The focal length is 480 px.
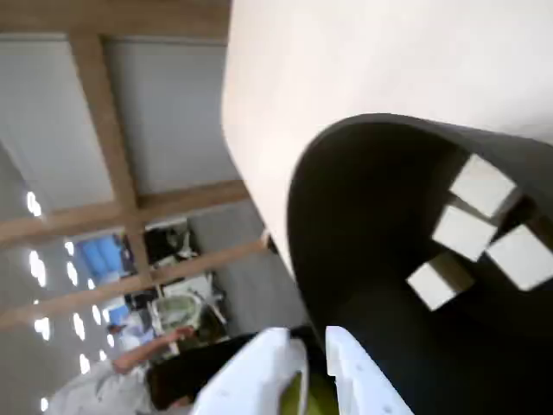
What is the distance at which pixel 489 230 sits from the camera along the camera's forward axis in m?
0.193

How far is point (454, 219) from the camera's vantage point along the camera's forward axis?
0.691 ft

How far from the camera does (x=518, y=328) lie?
0.698 feet
